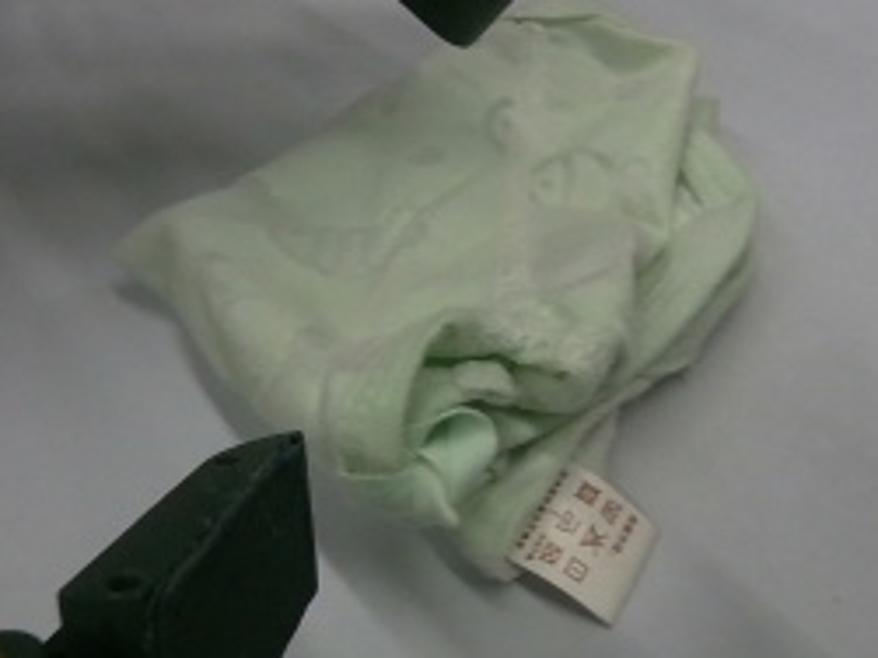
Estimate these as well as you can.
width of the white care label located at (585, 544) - 2.0 centimetres.
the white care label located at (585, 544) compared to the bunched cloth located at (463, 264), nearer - The white care label.
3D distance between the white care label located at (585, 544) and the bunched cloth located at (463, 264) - 6.0 centimetres.
